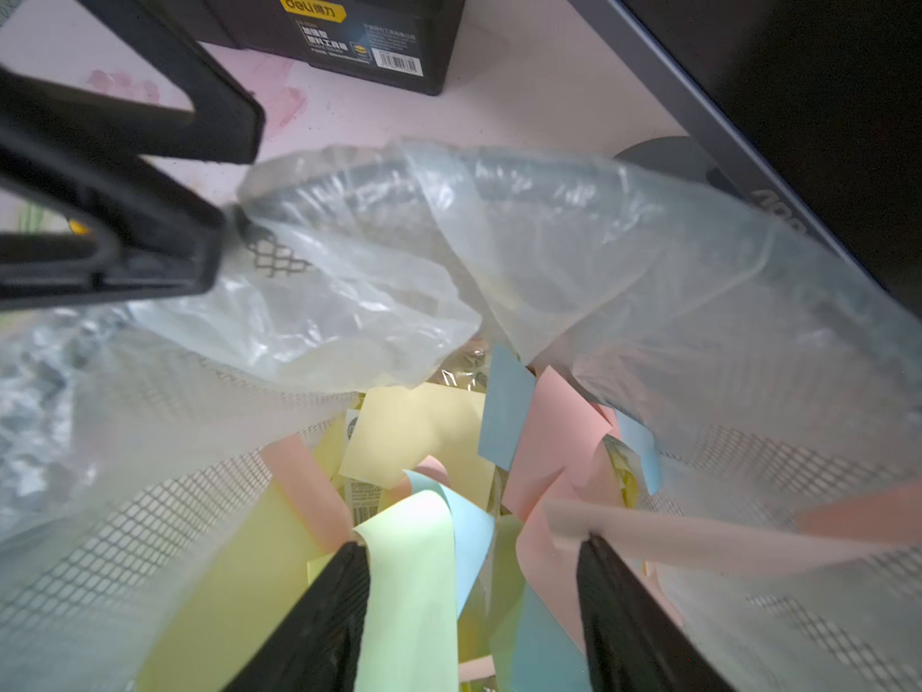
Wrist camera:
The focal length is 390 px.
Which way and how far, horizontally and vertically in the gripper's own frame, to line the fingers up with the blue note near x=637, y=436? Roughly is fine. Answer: 8 cm to the right and 4 cm down
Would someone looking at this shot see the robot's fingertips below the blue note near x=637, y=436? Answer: yes
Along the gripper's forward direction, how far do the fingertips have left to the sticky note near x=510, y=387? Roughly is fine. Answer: 10 cm
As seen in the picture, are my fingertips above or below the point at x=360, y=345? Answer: below
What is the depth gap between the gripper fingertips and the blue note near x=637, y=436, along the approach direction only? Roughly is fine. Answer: 9 cm
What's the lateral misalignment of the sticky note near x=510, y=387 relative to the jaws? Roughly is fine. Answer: 2 cm to the right
